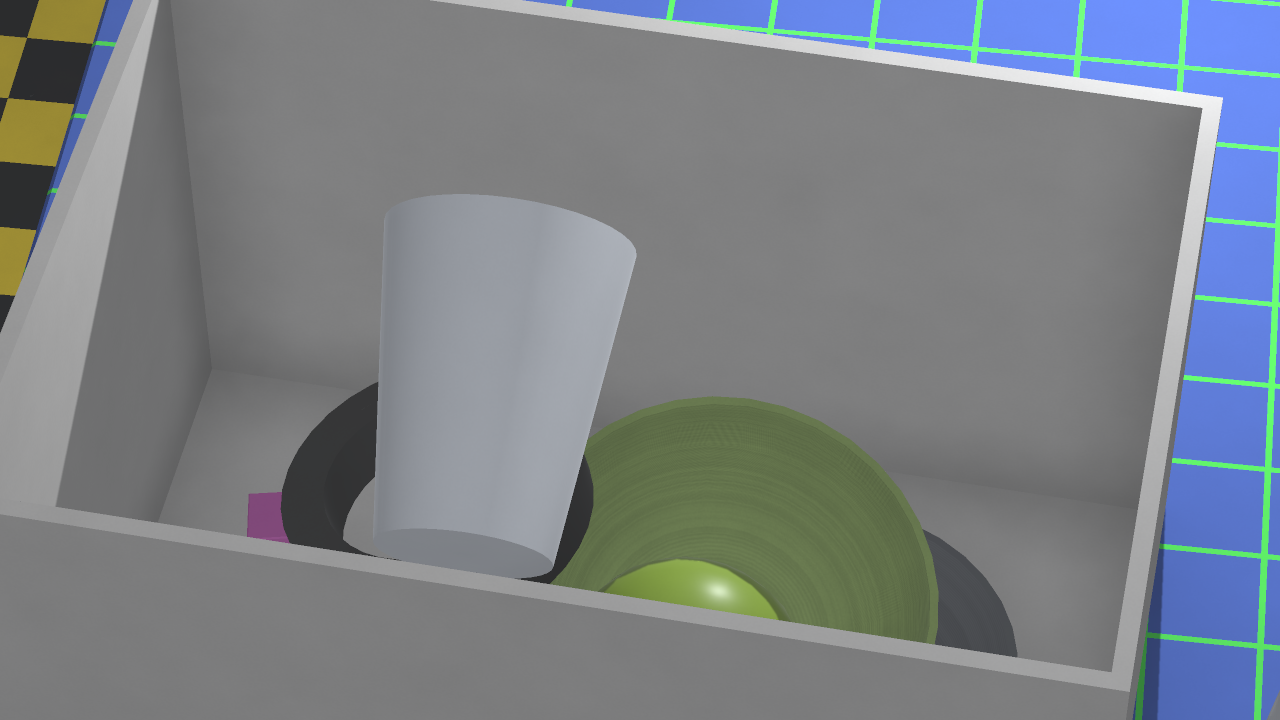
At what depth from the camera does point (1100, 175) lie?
1.524 metres

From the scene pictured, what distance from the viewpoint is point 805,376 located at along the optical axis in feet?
5.362

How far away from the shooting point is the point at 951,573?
5.267 feet

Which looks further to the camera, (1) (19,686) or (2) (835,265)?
(2) (835,265)

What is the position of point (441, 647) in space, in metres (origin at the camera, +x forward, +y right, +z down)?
(1.377, -0.063, 0.091)

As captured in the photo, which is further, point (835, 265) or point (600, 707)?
point (835, 265)

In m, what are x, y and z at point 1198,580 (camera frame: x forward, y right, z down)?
(1.634, 0.210, 0.083)

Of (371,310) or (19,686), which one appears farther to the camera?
(371,310)

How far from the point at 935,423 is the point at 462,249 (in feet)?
0.886

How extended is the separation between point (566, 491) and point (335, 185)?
0.213m

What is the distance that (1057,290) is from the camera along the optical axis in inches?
61.89

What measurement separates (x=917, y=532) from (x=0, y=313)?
1.201 meters

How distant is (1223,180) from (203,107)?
0.437m

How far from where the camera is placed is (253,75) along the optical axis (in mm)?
1572

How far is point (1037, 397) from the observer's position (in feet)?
5.306

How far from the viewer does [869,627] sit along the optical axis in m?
1.560

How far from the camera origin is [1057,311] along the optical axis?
1.580 m

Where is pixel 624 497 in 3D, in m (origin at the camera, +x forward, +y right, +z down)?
(1.568, -0.006, 0.050)

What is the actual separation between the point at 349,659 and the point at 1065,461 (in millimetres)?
360

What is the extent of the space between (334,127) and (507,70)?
0.078 m

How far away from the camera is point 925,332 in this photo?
5.259 ft
